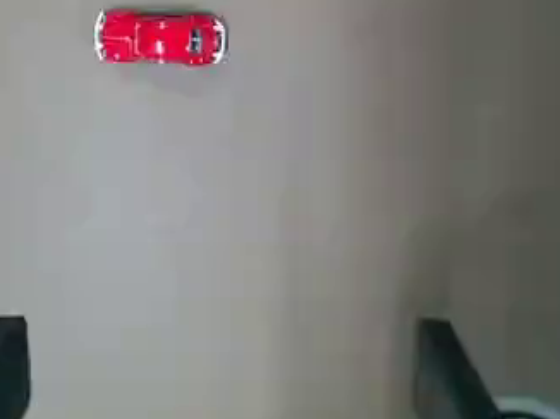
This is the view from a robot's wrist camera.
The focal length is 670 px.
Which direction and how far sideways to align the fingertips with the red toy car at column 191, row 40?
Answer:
left 6.0cm
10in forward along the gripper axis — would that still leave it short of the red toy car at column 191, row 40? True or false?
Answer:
true
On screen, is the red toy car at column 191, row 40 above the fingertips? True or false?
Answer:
true
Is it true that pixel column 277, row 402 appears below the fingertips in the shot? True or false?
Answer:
true
